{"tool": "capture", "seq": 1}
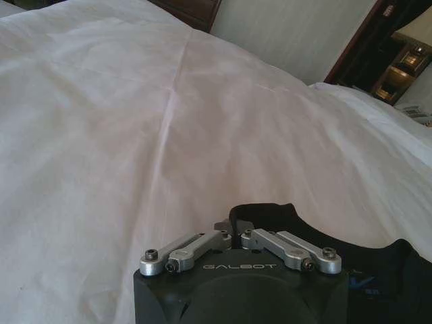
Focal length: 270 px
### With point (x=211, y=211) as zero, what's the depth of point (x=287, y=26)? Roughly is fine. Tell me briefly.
The extra depth of point (x=287, y=26) over point (x=211, y=211) is 2.64m.

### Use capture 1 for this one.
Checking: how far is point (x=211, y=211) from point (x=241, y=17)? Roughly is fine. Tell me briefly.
The Euclidean distance from point (x=211, y=211) to point (x=241, y=17) measures 3.04m.

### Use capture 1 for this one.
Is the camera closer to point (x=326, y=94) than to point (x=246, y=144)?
No.

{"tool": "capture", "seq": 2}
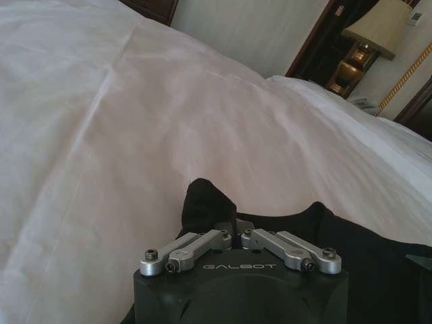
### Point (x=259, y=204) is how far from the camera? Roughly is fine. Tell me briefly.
The camera is separated from point (x=259, y=204) by 0.32m.

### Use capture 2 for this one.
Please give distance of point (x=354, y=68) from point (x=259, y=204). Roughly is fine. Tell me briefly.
The real-world distance between point (x=354, y=68) and point (x=259, y=204) is approximately 2.16m.

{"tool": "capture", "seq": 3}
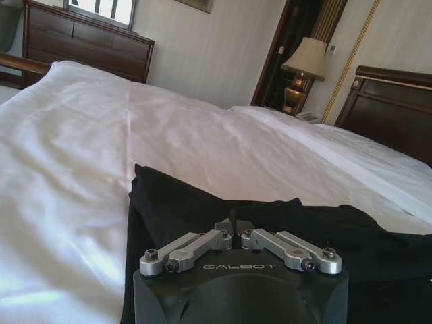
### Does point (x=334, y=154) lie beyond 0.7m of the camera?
Yes.

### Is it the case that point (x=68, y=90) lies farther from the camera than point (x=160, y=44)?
No.

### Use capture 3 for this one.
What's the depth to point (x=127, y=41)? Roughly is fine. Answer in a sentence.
From where the picture was taken, point (x=127, y=41) is about 2.71m away.

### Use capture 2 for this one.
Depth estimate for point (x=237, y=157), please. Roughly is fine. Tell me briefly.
Point (x=237, y=157) lies at roughly 0.39m from the camera.

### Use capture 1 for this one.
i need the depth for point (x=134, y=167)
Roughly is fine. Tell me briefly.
In camera coordinates, point (x=134, y=167) has a depth of 0.24m.

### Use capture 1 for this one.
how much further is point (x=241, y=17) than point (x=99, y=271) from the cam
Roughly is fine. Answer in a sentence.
Behind point (x=99, y=271), at a greater camera distance, sits point (x=241, y=17), by 2.65m.

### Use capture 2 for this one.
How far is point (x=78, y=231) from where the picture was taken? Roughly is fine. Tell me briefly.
The camera's distance to point (x=78, y=231) comes out to 0.17m.

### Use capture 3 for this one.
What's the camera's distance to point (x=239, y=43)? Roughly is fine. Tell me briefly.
Point (x=239, y=43) has a depth from the camera of 3.53m.

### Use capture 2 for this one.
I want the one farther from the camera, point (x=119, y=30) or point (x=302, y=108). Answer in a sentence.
Seen from the camera, of point (x=119, y=30) and point (x=302, y=108) the further one is point (x=302, y=108).

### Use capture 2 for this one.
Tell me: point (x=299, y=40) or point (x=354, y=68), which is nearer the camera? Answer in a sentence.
The nearer to the camera, of point (x=299, y=40) and point (x=354, y=68), is point (x=354, y=68).

